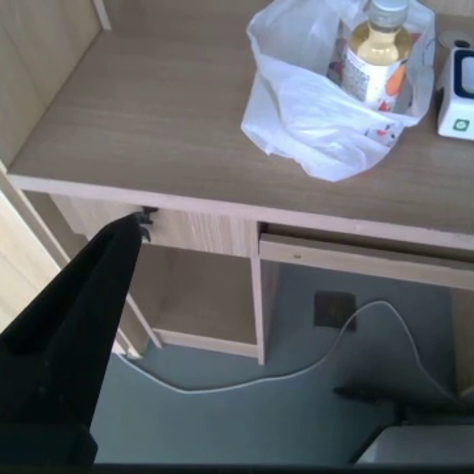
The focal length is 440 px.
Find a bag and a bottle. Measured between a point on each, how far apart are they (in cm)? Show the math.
Bag: at (308, 124), depth ≈ 48.7 cm
Bottle: at (381, 41), depth ≈ 45.4 cm
Offset across the image ≈ 10.5 cm
Depth offset = 48.7 − 45.4 = 3.3 cm
Total distance = √(offset across the image² + depth offset²) = √(10.5² + 3.3²) = 11.0 cm
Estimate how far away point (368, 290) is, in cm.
120.6
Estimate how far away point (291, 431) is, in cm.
100.9
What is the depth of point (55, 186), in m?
0.535
